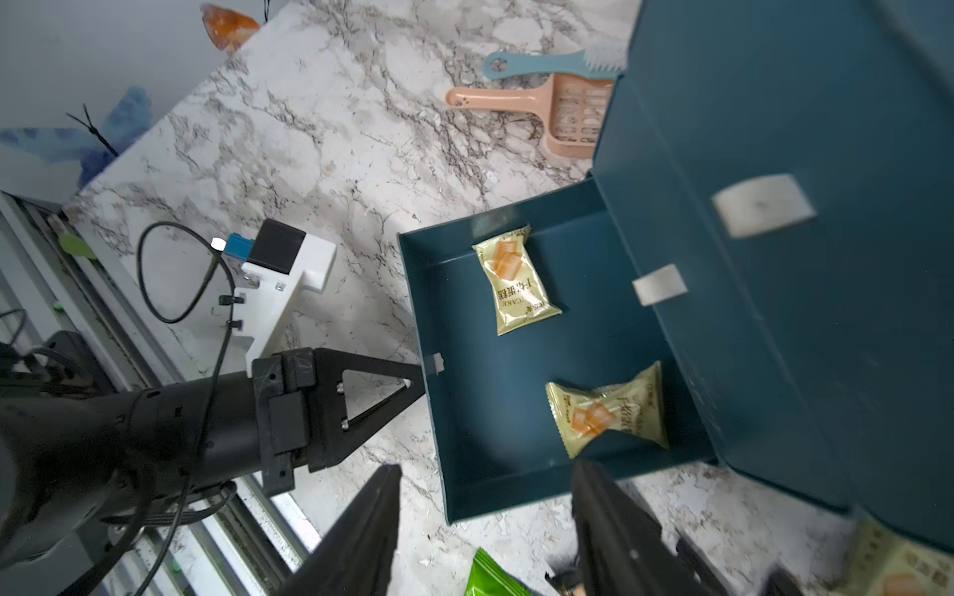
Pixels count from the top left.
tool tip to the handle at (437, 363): 153 millimeters
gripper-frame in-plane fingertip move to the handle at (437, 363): 32 millimeters to the left, 62 millimeters down
